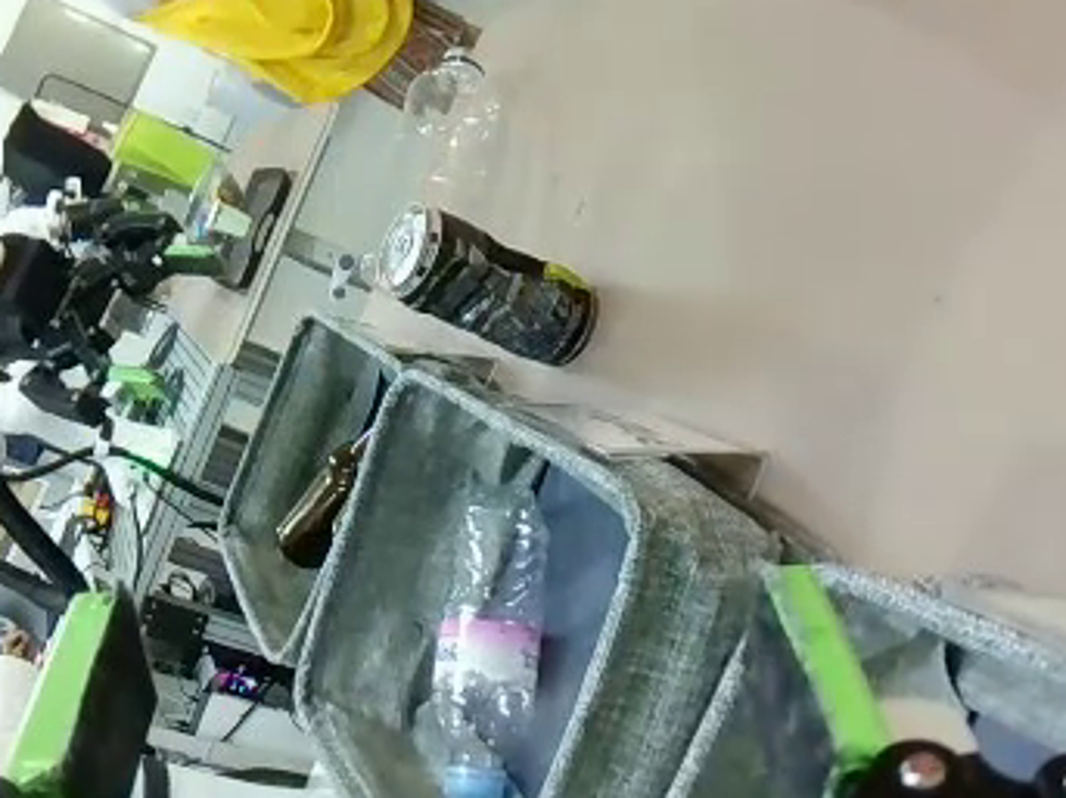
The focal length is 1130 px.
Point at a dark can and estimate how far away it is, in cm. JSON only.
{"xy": [445, 265], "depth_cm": 63.7}
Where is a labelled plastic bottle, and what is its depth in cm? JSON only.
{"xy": [492, 622], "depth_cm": 57.4}
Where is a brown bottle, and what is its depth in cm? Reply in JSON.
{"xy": [293, 538], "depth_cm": 89.3}
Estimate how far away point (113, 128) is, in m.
5.607
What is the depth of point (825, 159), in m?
0.538
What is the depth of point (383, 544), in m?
0.661
